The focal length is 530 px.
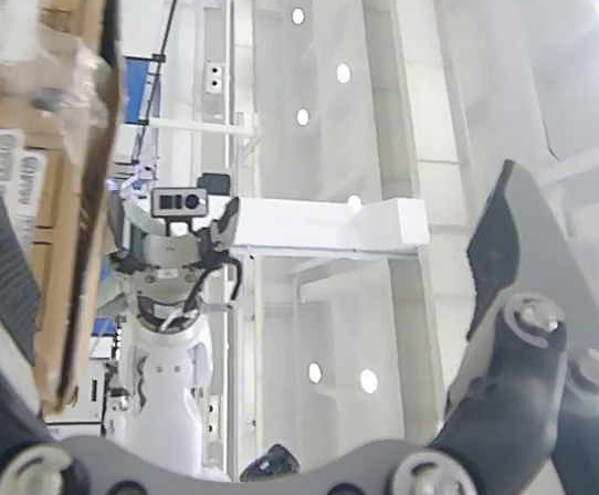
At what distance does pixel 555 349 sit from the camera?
0.09 m

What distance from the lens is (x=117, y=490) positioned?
66mm

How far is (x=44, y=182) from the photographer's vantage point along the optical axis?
0.19 meters

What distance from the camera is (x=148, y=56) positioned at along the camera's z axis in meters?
3.93

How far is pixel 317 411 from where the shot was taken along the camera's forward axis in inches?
277.07

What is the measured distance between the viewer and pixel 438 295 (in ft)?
18.68

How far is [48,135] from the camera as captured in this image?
0.621 ft
